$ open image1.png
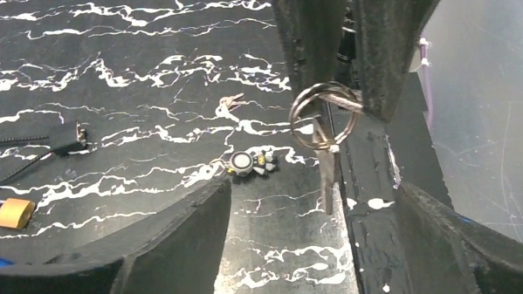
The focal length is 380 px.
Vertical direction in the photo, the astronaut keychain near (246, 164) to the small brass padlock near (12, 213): down.
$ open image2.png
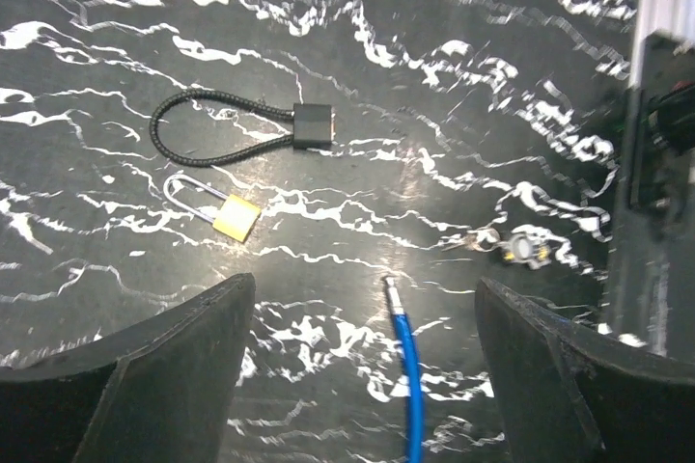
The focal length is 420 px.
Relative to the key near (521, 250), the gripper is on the left.
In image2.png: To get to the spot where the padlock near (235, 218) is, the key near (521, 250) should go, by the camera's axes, 235mm to the left, 26mm up and 46mm back.
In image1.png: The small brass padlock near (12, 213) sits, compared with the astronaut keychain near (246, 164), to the left in the photo.
